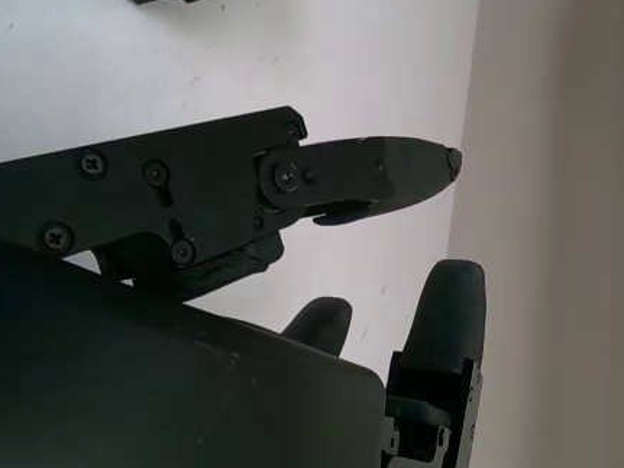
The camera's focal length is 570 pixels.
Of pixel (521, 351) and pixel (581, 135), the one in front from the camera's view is pixel (521, 351).
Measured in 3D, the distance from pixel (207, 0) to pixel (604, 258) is 38 in.
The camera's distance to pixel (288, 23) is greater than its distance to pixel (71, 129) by 6 in.
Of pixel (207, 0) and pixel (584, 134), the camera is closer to pixel (207, 0).
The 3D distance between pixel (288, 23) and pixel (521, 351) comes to 30 in.
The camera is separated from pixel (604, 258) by 41 in.
